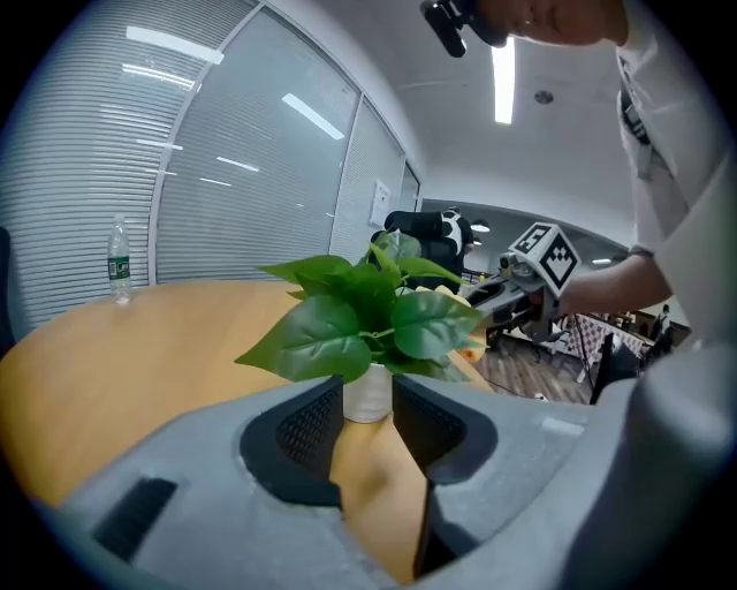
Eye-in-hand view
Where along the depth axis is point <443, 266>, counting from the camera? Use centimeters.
Approximately 85.0 cm

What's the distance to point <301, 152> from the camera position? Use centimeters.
Approximately 89.1 cm

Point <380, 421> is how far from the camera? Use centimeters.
Approximately 18.1 cm

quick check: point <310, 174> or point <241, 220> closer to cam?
Point <241, 220>

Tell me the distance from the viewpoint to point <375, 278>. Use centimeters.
Approximately 14.0 cm

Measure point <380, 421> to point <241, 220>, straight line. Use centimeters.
Approximately 101.8 cm

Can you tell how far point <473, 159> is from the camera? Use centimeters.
Approximately 245.4 cm

